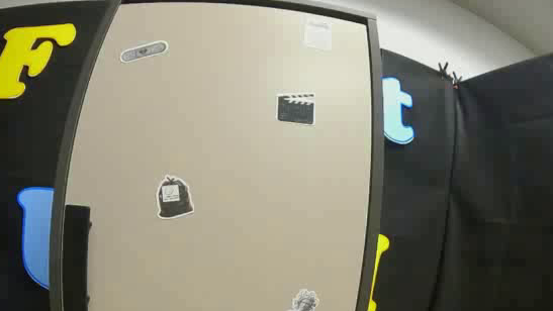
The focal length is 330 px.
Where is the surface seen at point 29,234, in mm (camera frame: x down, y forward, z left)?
(185, 619, 597)

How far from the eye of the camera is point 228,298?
30.5 centimetres

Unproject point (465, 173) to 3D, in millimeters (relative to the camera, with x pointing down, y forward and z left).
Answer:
(35, 975, -624)

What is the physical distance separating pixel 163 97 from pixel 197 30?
0.382ft

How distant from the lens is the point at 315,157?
1.190ft

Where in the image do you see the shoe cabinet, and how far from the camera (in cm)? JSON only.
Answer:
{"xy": [220, 240], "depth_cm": 32.0}

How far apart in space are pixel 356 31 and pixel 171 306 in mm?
455

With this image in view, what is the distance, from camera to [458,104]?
41.78 inches

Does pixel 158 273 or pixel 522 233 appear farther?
pixel 522 233

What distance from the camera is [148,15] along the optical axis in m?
0.39

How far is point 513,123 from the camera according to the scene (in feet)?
2.69

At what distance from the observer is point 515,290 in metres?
0.66

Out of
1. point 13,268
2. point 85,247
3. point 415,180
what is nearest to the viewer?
point 85,247

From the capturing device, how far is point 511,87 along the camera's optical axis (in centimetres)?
83.6

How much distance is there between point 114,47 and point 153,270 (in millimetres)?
314

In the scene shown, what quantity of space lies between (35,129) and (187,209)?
701 mm

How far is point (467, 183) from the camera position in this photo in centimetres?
95.7

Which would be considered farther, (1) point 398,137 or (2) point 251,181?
(1) point 398,137
